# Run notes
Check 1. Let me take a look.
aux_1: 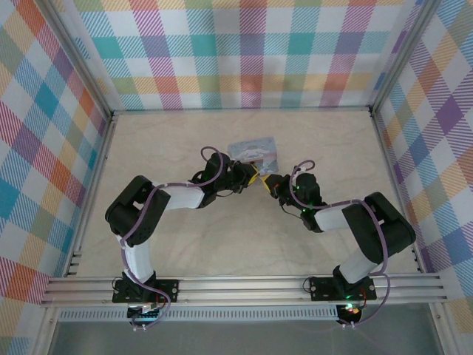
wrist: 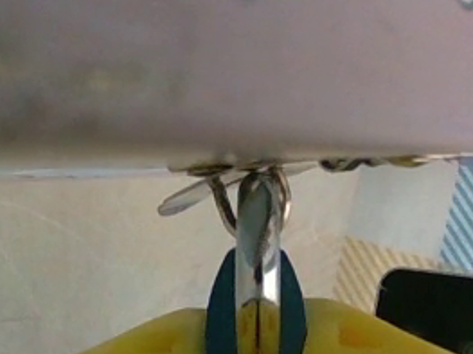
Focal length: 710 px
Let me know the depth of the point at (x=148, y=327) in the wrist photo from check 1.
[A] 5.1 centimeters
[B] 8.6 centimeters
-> [B]
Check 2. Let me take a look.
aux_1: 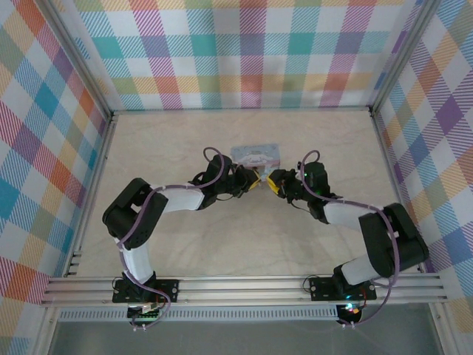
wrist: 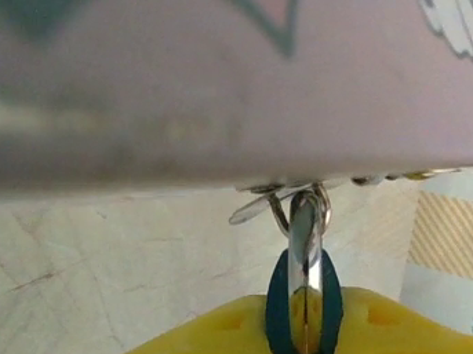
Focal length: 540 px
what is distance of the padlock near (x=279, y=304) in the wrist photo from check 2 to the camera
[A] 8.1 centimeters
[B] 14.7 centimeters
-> [A]
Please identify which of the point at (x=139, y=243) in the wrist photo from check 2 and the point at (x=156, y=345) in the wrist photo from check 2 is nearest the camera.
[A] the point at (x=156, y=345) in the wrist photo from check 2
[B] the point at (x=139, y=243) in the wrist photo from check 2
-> [A]
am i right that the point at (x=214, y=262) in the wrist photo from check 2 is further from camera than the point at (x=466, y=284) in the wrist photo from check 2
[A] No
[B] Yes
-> [A]
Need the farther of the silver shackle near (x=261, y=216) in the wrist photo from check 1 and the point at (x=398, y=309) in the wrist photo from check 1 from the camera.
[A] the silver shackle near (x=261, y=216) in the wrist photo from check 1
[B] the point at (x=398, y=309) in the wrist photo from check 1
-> [B]
